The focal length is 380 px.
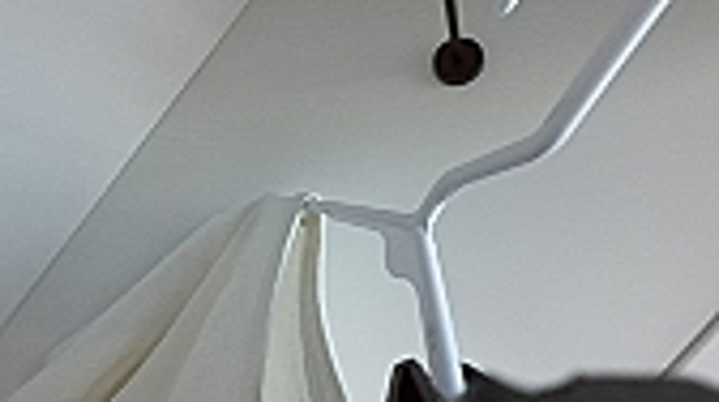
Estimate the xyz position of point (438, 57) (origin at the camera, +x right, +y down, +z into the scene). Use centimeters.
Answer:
(7.1, -13.0, 32.4)

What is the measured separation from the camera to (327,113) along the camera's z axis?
0.342 m

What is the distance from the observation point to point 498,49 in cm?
31.7

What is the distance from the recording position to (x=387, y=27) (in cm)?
34.0

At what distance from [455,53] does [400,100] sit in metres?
0.059

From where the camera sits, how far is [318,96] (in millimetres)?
343

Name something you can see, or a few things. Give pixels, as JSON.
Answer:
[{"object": "hanger", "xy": [430, 224]}]

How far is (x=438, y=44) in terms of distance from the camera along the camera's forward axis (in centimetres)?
32.6

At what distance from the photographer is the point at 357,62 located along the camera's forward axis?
1.114ft

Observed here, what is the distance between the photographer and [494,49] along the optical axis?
1.042 ft

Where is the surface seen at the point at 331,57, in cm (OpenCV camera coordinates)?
(-2.1, -13.9, 34.6)

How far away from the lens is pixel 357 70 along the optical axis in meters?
0.339
